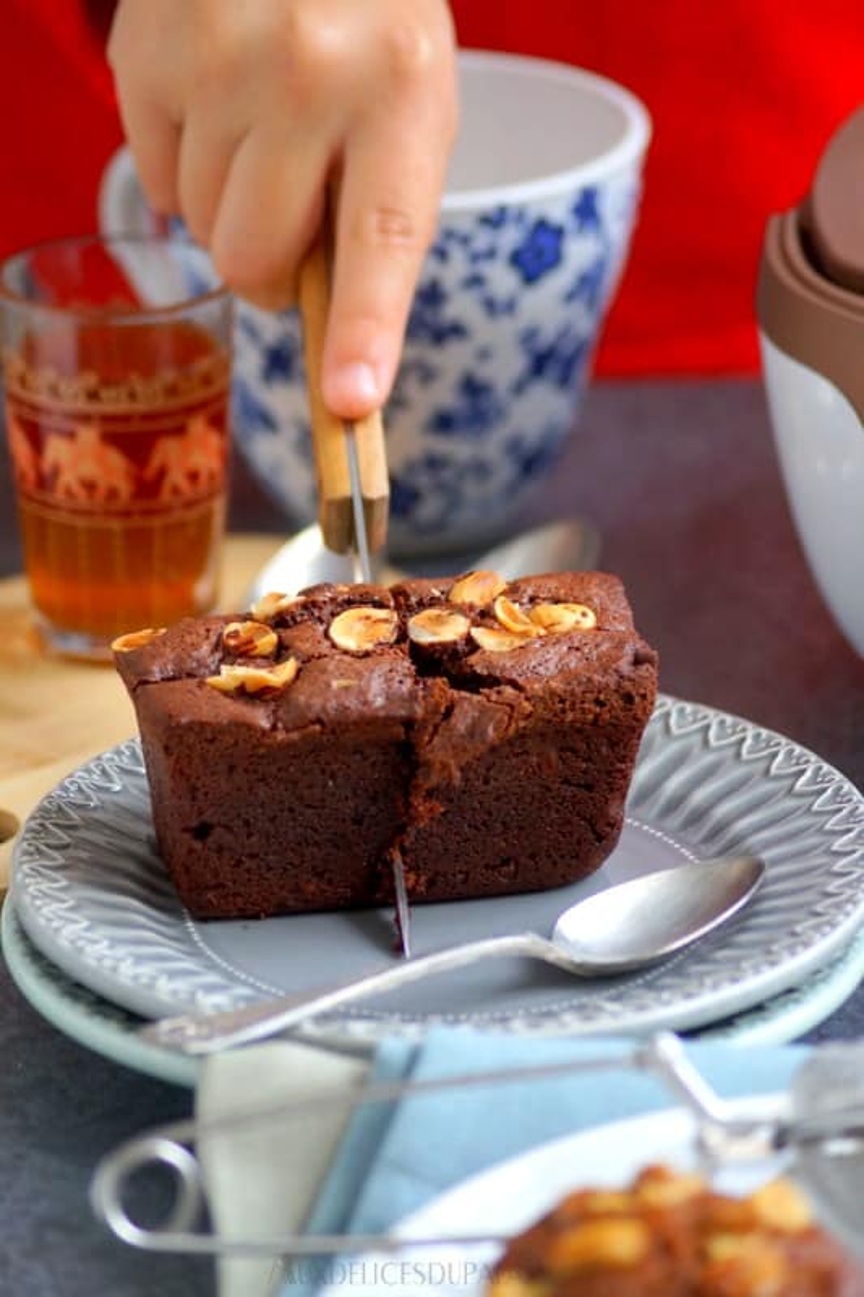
1. Which is more close to camera, the metal spoon at column 573, row 949 or the blue and white patterned bowl at column 472, row 305?
A) the metal spoon
B) the blue and white patterned bowl
A
2. If you stretched a string from the spoon handle at column 334, row 997 straight to the knife at column 344, row 474, how long would it be?
A) 7.5 inches
B) 16.4 inches
A
3. Is the spoon handle at column 334, row 997 further back in the scene than the metal knife blade at column 368, row 576?
A) Yes
B) No
B
4. Depth reading at the knife at column 344, row 474?
A) 16.0 inches
B) 51.1 inches
C) 28.6 inches
C
5. How far does the camera sit from the chocolate loaf cake at column 393, row 738?
A) 4.2 inches
B) 7.5 inches
C) 24.7 inches
D) 13.7 inches
C
6. If I'm looking through this camera, how far away is the point at column 644, row 297?
A) 43.3 inches
B) 62.1 inches
A
7. What is the depth value of the point at column 169, row 574?
A) 32.1 inches
B) 8.8 inches
C) 20.9 inches
D) 13.6 inches
A
